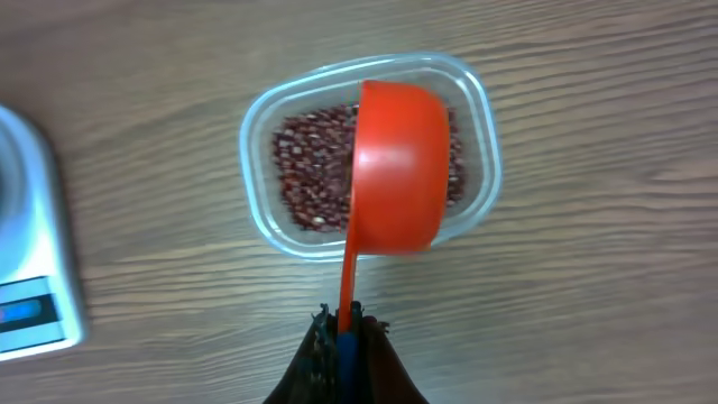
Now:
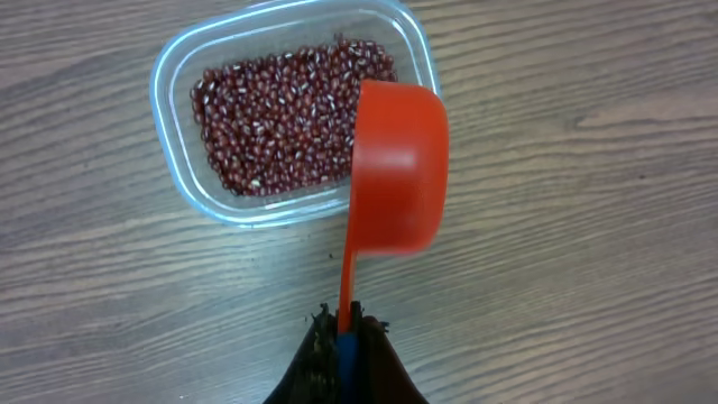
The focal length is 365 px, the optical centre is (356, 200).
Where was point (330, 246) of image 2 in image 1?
[385, 283]
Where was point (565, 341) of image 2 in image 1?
out of view
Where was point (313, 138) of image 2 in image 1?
hidden
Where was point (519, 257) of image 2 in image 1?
[583, 314]
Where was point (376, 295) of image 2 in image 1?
[426, 337]
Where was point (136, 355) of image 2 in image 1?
[202, 366]
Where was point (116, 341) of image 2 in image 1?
[187, 352]
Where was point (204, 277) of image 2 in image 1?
[267, 302]
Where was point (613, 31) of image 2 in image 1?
[697, 82]
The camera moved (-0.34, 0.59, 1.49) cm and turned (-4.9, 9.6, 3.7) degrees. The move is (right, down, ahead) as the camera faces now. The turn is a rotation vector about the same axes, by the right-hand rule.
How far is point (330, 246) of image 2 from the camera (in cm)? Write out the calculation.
In image 1: (385, 283)
Lens distortion: small
With the camera's turn undone = (385, 283) rotated by (4.9, -9.6, -3.7) degrees = (328, 251)
Parallax in y = 251 - 246 = 5 px, too small to triangulate
Depth ≈ 28.4 cm
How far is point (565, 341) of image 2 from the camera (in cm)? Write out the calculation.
In image 1: out of view, so can't triangulate
Depth ≈ 31.4 cm
